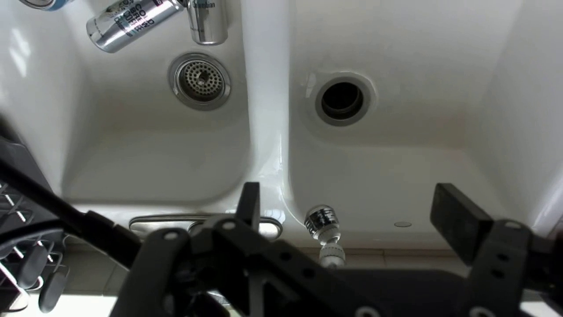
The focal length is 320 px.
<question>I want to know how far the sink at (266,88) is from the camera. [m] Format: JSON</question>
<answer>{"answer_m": 0.394}</answer>
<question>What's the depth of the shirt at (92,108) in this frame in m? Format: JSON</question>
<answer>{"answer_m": null}</answer>
